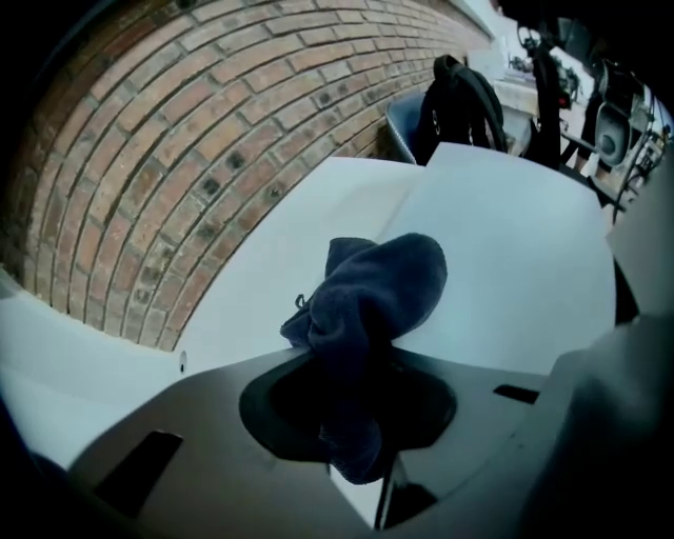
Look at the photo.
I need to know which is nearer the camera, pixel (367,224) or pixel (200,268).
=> Closer: pixel (367,224)
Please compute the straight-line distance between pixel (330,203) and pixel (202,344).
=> I get 42.8 centimeters.
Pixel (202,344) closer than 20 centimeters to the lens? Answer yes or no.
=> No.
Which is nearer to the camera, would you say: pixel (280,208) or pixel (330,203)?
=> The nearer one is pixel (330,203).
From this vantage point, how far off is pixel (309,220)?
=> It's roughly 29.9 centimeters from the lens.
